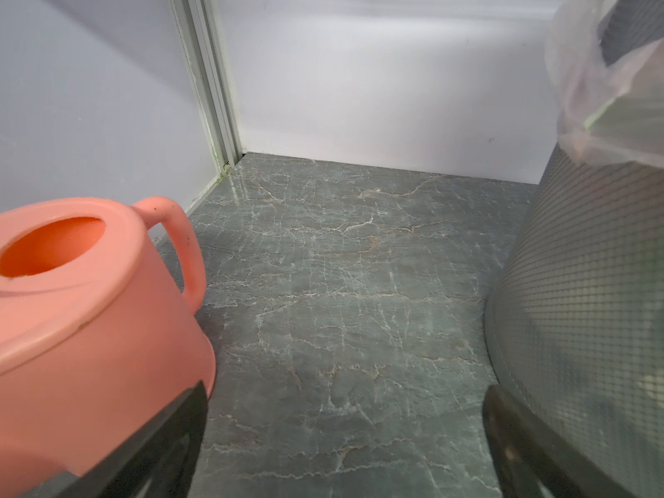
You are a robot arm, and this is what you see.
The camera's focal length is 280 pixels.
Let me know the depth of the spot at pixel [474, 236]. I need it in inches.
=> Depth: 12.1 in.
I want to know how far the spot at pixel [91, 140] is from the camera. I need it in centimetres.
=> The spot at pixel [91, 140] sits about 26.9 cm away.
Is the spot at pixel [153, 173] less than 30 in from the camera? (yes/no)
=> yes
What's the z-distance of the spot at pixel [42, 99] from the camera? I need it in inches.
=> Maybe 9.0 in.
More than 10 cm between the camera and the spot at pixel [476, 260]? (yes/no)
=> yes
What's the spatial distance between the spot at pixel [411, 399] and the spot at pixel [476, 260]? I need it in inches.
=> About 6.1 in, straight-line.
